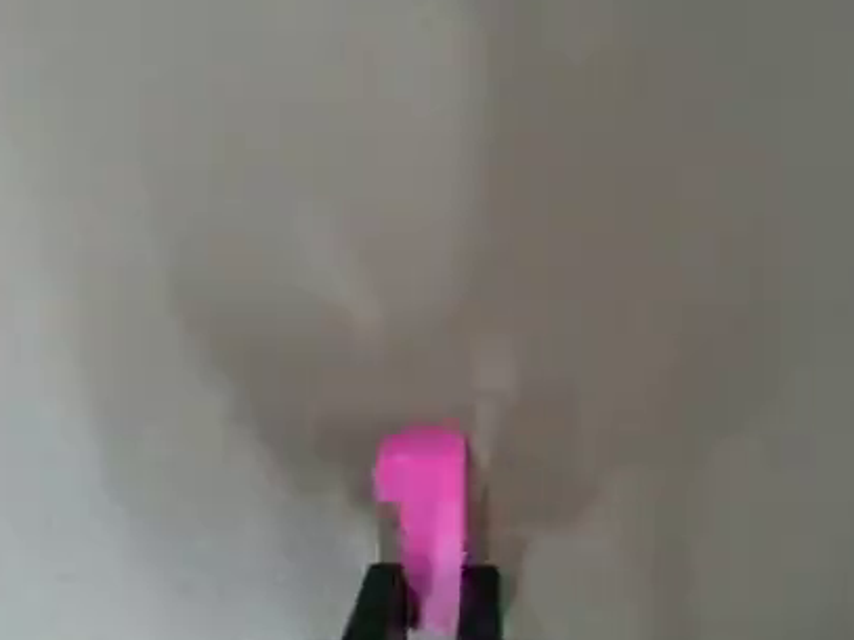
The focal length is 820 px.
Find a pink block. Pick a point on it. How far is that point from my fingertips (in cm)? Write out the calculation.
Where the fingertips would meet: pixel (437, 609), depth ≈ 15.6 cm
Pink block: pixel (422, 460), depth ≈ 14.6 cm
Ahead = object depth - fingertip depth = 14.6 - 15.6 = -1.0 cm
Right of the fingertips ≈ -0.2 cm
Down from the fingertips ≈ -3.0 cm
Total distance = √(ahead² + right² + down²) = √((-1.0)² + (-0.2)² + (-3.0)²) = 3.2 cm
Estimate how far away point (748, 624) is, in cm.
16.2
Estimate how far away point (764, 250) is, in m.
0.143
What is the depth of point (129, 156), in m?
0.142
